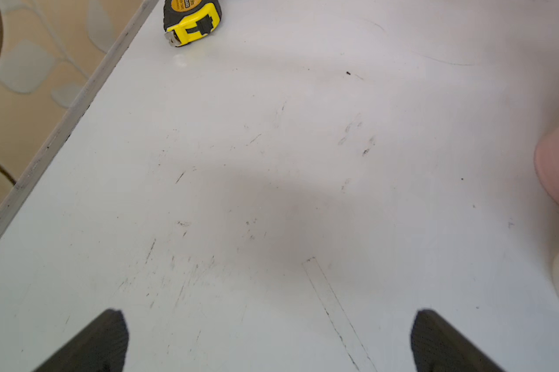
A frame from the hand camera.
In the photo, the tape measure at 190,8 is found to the left of the gripper.
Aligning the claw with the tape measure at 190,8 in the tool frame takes 9.3 centimeters to the left and 8.1 centimeters up.
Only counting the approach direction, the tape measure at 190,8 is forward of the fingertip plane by 32.6 centimeters.
